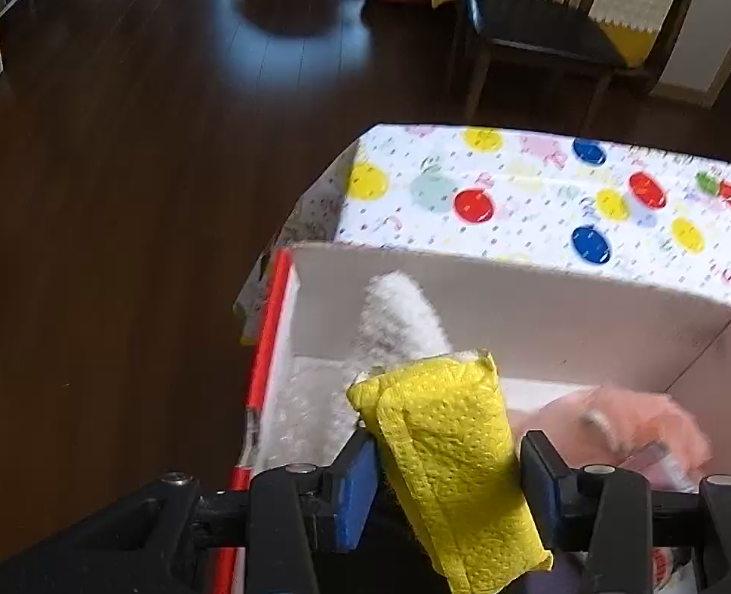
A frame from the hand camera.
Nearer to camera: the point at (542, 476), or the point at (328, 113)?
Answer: the point at (542, 476)
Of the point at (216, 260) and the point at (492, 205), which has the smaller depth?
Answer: the point at (492, 205)
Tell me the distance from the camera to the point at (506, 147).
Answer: ~0.52 meters
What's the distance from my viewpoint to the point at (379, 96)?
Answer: ~1.77 meters
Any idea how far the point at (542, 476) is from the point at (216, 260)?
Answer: ~1.27 meters
